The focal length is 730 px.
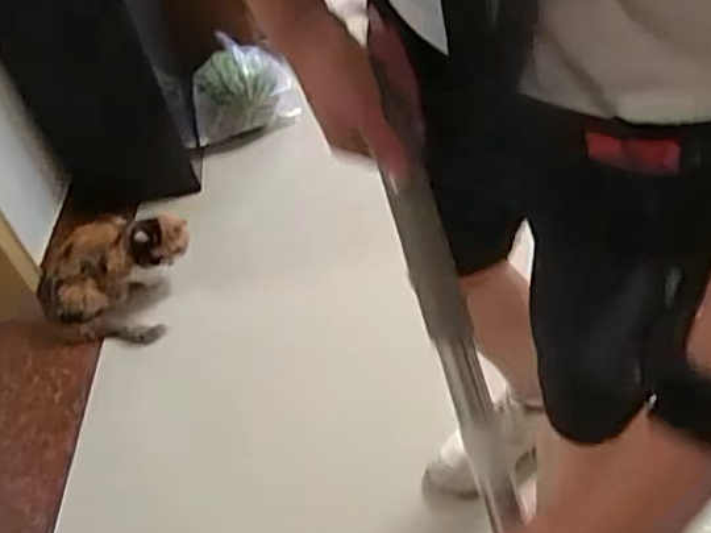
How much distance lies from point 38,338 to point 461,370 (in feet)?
3.807

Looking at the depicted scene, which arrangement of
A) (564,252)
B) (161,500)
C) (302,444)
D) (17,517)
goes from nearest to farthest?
(564,252) < (17,517) < (161,500) < (302,444)

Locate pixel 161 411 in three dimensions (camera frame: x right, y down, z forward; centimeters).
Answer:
(-38.2, 27.9, 144.6)

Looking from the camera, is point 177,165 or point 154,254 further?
point 177,165

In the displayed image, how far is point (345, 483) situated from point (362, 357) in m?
0.275

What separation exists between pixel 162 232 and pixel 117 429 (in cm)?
37.9

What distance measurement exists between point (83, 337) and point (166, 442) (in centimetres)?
26.6

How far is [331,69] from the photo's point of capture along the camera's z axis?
0.463 metres

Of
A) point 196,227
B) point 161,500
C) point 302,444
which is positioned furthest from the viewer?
point 196,227

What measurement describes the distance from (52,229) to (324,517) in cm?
82.1

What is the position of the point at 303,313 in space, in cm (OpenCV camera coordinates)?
(-11.8, 10.1, 163.9)

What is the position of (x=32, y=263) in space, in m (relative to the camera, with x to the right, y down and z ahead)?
(-0.653, -0.008, 1.455)

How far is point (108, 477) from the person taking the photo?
131.6 cm

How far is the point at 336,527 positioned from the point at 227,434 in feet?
0.915

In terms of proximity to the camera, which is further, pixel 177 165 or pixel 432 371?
pixel 177 165

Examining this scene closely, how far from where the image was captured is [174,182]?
169.8 cm

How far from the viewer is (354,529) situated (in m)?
1.360

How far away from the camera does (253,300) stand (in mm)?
1641

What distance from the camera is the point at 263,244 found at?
169.5cm

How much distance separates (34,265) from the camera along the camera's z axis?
4.762 ft

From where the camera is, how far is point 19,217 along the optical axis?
55.94 inches

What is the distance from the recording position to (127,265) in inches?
57.08
